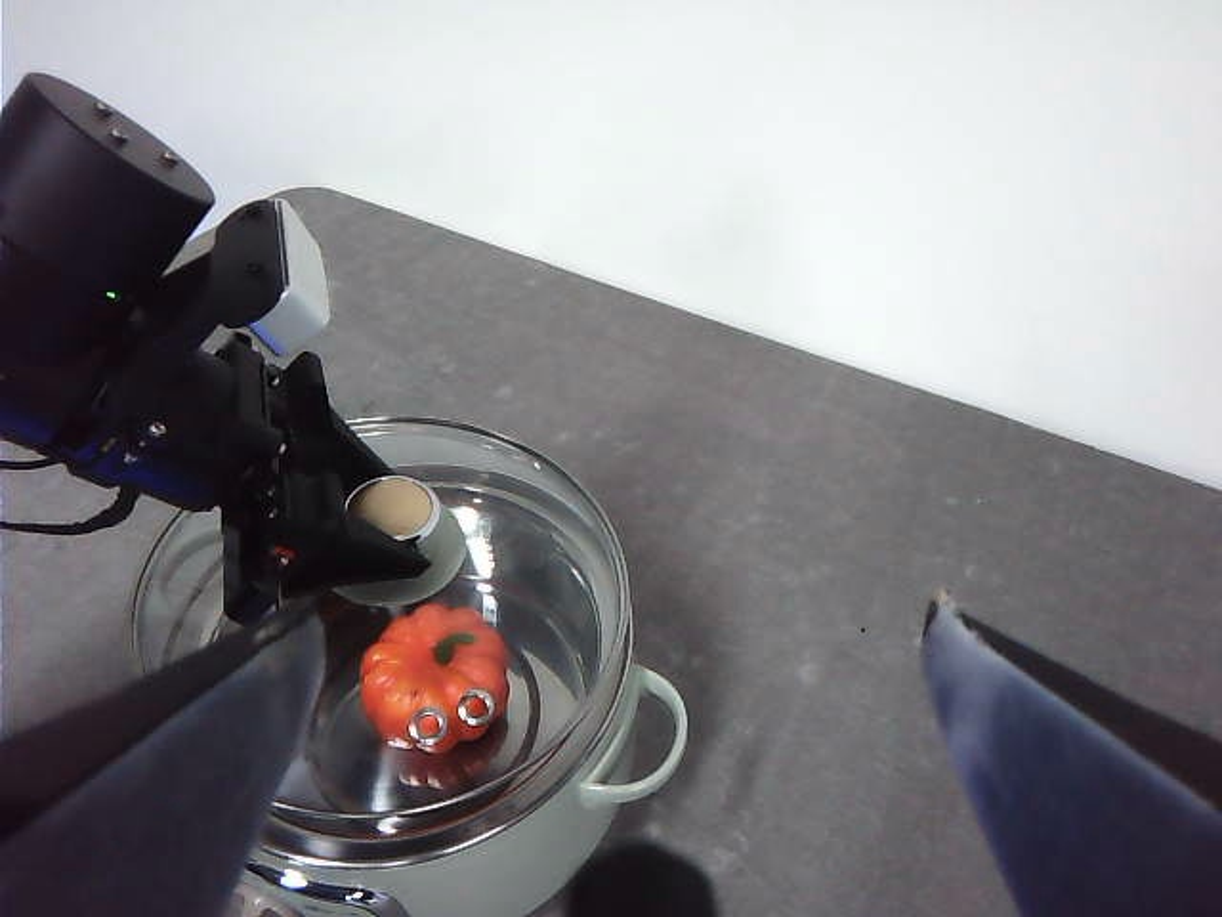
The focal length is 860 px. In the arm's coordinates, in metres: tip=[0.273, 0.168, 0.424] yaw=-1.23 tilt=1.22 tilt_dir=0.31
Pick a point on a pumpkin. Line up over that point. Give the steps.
Pumpkin: pixel (434, 675)
Going straight down, the gripper lands: below the picture
Gap right in the picture ≈ -0.076 m
Gap up in the picture ≈ 0.179 m
Picture right, in the arm's axes = (cos(yaw), sin(yaw)) = (cos(-1.23), sin(-1.23)) = (0.334, -0.942)
Picture up, in the arm's axes = (-sin(yaw), cos(yaw)) = (0.942, 0.334)
Move = gap right · picture right + gap up · picture up = -0.076 · (0.334, -0.942) + 0.179 · (0.942, 0.334) = (0.143, 0.131) m
Goal = tip + move = (0.273, 0.168) + (0.143, 0.131) = (0.416, 0.299) m
Distance to move = √(0.143² + 0.131²) = 0.194 m
Already lined up (within 0.02 m)? 0.194 ≥ 0.02, so no
